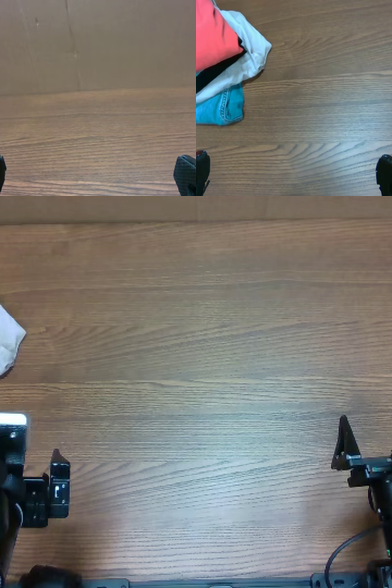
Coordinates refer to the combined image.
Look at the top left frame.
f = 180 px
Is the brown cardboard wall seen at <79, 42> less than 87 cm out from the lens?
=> Yes.
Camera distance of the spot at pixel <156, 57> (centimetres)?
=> 57.4 cm.
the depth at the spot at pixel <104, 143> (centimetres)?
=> 38.5 cm.
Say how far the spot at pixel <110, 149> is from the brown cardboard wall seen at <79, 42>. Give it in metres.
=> 0.349 m.
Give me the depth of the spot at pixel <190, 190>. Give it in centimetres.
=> 8.4 cm.
